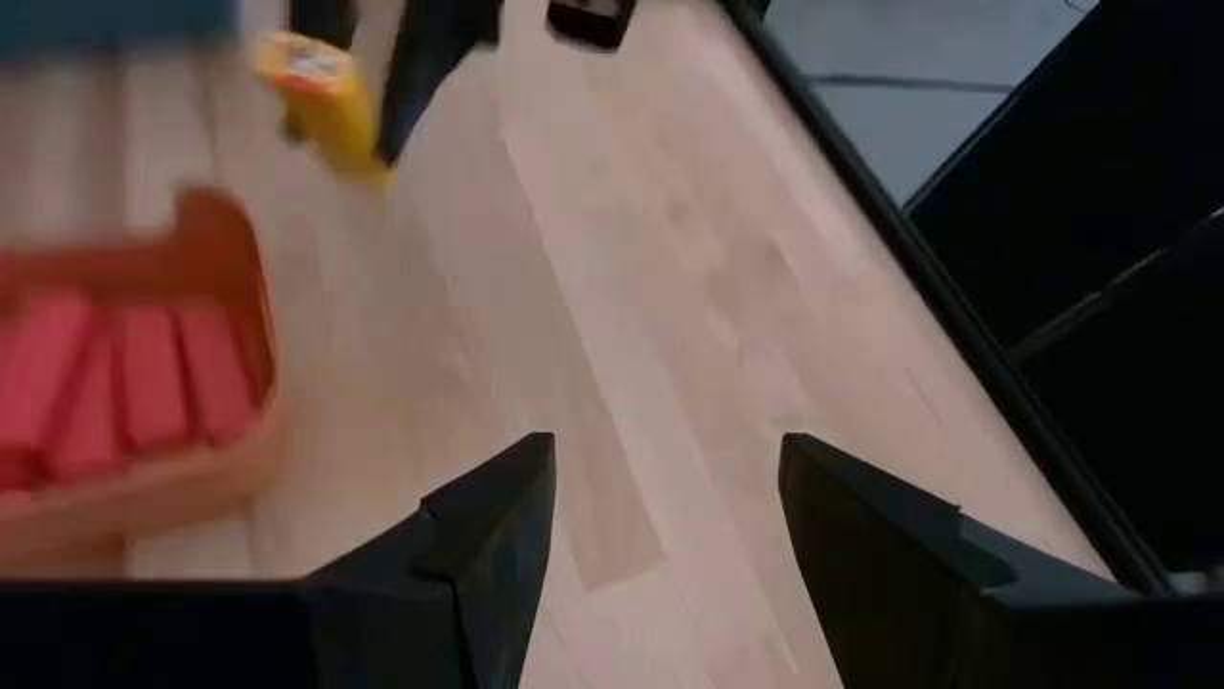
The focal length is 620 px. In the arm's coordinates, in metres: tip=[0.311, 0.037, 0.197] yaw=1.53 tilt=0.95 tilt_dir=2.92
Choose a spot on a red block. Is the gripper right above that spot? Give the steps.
Red block: pixel (218, 379)
Where the gripper would land: (525, 633)
Gap right in the image ≈ -0.158 m
Gap up in the image ≈ 0.102 m
Image right, in the arm's axes = (cos(yaw), sin(yaw)) = (cos(1.53), sin(1.53)) = (0.041, 0.999)
Image up, in the arm's axes = (-sin(yaw), cos(yaw)) = (-0.999, 0.041)
Move = gap right * image right + gap up * image up = -0.158 * (0.041, 0.999) + 0.102 * (-0.999, 0.041) = (-0.108, -0.154) m
Target = tip + move = (0.311, 0.037) + (-0.108, -0.154) = (0.203, -0.117) m
Distance to move = sqrt((-0.108)^2 + (-0.154)^2) = 0.188 m
Lined up (within 0.02 m)? 0.188 >= 0.02, so no
